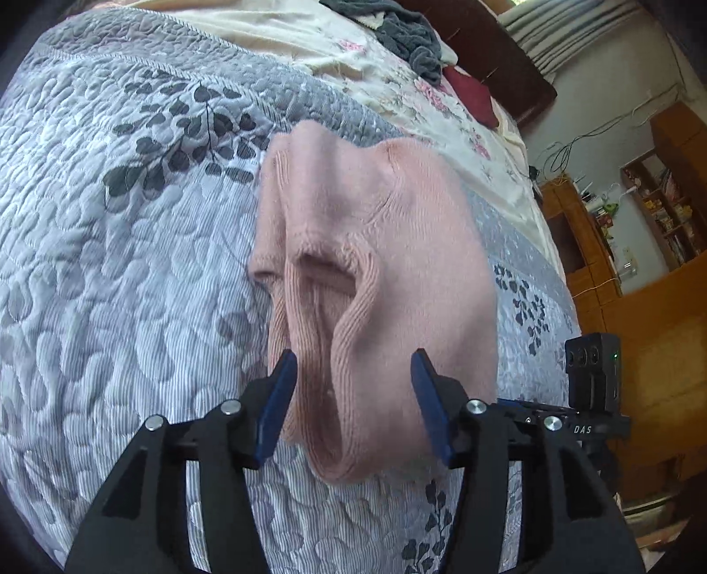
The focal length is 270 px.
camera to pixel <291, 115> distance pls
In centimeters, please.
25.4cm
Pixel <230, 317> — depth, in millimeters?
149mm
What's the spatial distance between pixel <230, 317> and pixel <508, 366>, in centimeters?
36.5cm
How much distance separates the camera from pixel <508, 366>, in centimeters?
33.9cm
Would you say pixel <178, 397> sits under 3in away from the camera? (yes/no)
no
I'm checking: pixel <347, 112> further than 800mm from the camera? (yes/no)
no
